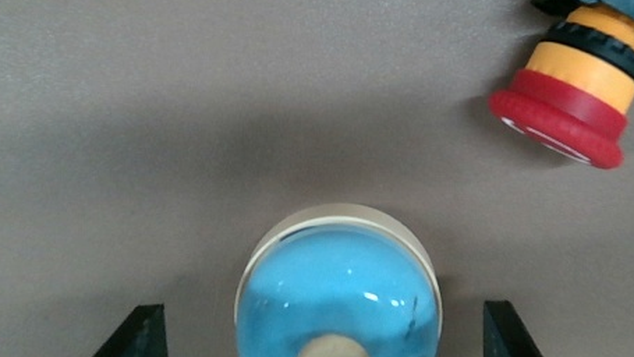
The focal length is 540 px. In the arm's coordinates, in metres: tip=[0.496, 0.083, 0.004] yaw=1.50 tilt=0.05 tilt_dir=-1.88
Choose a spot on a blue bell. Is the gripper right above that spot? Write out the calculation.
Blue bell: at (339, 336)
Going straight down, the gripper lands at: (324, 312)
Error right in the image ≈ 0.007 m
Error up in the image ≈ 0.009 m (measured parallel to the ground, though from here the point appears below the landing spot)
Image right, in the arm's axes = (cos(yaw), sin(yaw)) = (cos(1.50), sin(1.50)) = (0.071, 0.997)
Image up, in the arm's axes = (-sin(yaw), cos(yaw)) = (-0.997, 0.071)
Move = error right × image right + error up × image up = 0.007 × (0.071, 0.997) + 0.009 × (-0.997, 0.071) = (-0.008, 0.008) m
Goal = tip + move = (0.496, 0.083) + (-0.008, 0.008) = (0.488, 0.091) m
Length of the move = √((-0.008)² + 0.008²) = 0.011 m
Lined up (within 0.02 m)? 0.011 < 0.02, so yes
